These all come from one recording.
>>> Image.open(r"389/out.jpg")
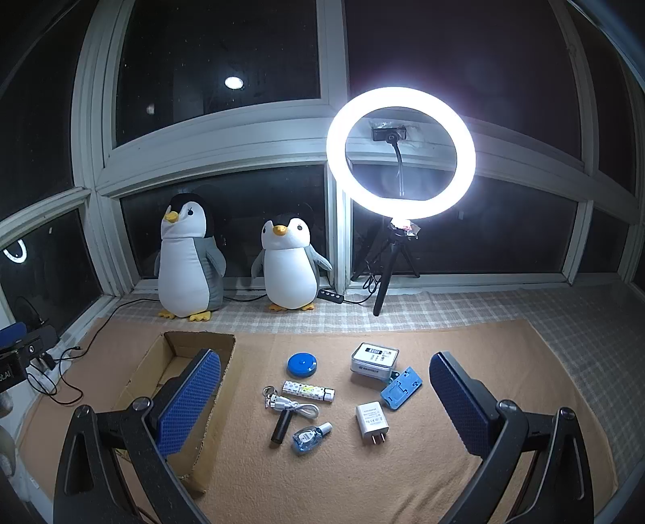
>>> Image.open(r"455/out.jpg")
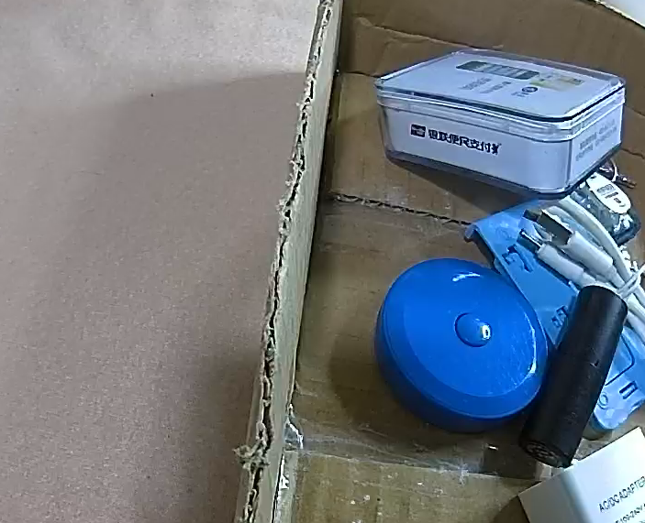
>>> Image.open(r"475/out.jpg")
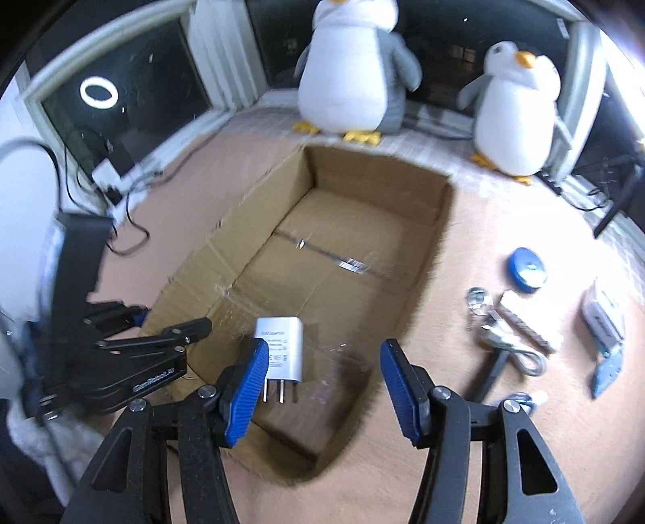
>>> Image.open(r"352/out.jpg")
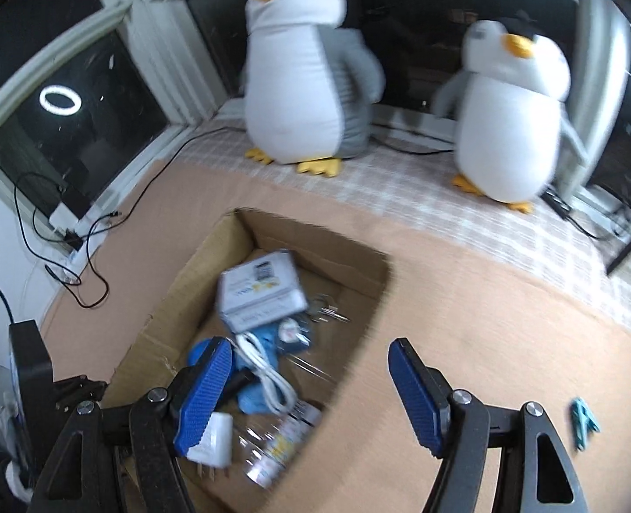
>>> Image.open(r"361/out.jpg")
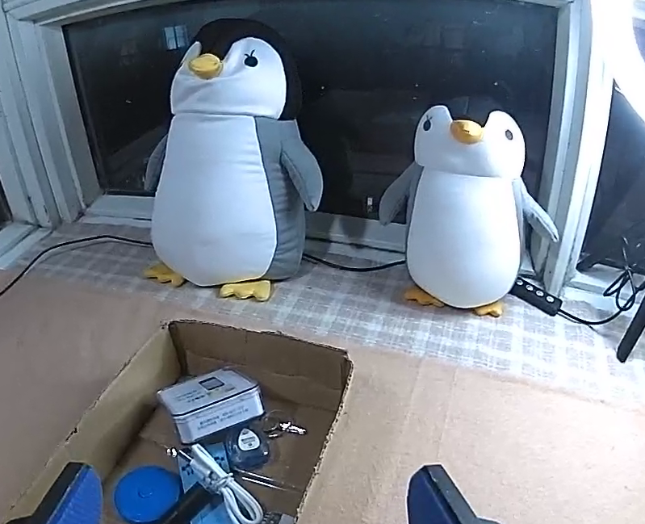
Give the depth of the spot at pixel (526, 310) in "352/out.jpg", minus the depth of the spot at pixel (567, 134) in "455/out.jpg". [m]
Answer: 0.05 meters
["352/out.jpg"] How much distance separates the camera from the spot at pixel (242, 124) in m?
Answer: ~0.48 meters
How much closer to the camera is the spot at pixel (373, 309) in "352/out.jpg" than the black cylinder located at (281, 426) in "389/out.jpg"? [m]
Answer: 0.07 meters
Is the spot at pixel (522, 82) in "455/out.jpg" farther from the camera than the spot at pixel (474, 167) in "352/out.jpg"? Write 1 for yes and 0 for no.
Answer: 0
